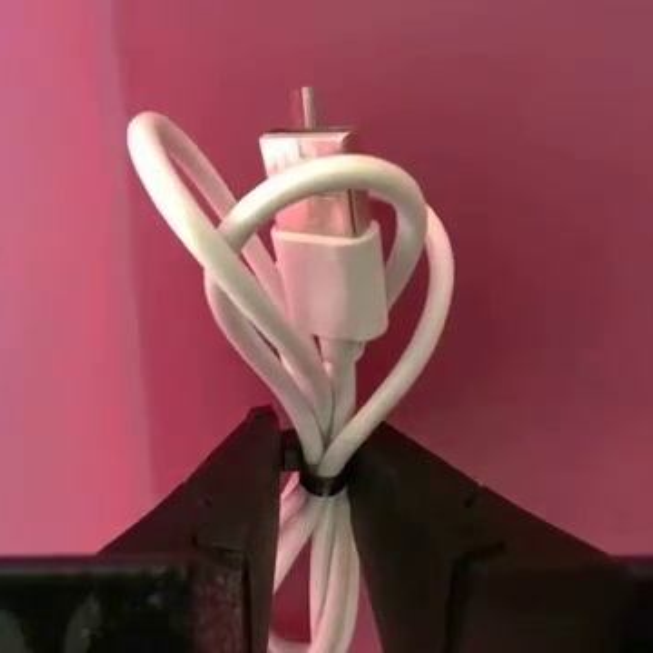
the plug at x=331, y=214 observed depth: 3.1 inches
the plug at x=331, y=214 offset above or below gripper aim (wrist camera): Up by 1.7 inches
